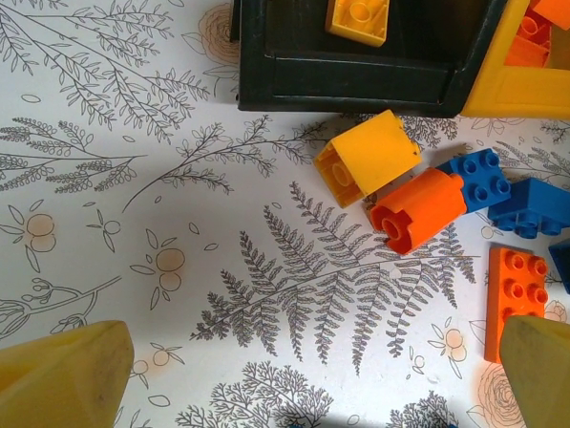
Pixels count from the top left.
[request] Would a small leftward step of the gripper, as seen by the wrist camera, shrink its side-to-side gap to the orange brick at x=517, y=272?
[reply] no
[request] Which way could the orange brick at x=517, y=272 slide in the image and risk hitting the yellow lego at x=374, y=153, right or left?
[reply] left
